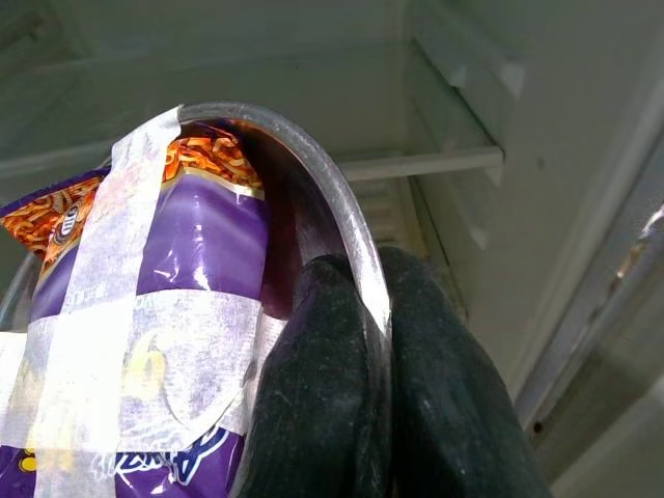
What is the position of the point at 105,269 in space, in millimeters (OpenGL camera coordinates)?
(-61, -6, -114)

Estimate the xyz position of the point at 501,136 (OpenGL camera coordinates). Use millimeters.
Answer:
(105, 67, -253)

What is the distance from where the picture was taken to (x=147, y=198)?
4.69 inches

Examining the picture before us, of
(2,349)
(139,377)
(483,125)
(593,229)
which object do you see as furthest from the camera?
(483,125)

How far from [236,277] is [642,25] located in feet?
0.533

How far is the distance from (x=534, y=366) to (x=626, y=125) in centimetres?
16.4

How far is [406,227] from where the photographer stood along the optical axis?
44.9 centimetres

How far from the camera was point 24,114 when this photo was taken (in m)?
0.355

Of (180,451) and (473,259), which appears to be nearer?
(180,451)

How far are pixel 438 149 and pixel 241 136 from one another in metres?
0.277

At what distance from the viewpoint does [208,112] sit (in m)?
0.132

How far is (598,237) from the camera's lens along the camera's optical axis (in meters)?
0.188

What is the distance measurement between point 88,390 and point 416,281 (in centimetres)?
8.4

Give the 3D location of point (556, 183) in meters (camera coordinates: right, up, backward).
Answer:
(0.114, 0.031, -0.208)

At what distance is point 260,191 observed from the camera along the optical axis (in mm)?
126

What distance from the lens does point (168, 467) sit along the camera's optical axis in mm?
92

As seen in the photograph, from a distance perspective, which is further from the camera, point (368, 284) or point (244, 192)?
point (244, 192)

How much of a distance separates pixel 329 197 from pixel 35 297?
0.347 ft

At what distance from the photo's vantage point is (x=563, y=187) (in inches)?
8.02

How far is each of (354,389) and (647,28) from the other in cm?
16.6

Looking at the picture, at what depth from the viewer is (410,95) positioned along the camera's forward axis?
43.9 cm

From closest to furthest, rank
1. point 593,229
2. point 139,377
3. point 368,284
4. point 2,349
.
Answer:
1. point 368,284
2. point 139,377
3. point 2,349
4. point 593,229

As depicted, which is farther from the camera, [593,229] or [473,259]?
[473,259]
